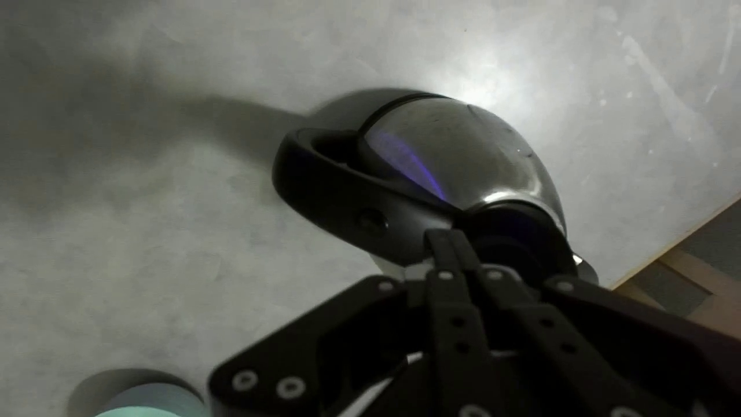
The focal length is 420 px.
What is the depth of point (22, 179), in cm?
42.2
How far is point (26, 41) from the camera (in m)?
0.381
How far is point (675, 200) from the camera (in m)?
0.482
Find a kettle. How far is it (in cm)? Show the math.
Location: (436, 168)
Edges: (273, 162), (558, 196)
Span in pixels = √((558 - 273)² + (196 - 162)²) = 287 px
True span ≈ 16.7 cm
Depth = focal length × true span / span in pixels = 420 × 16.7 / 287 = 24.4 cm
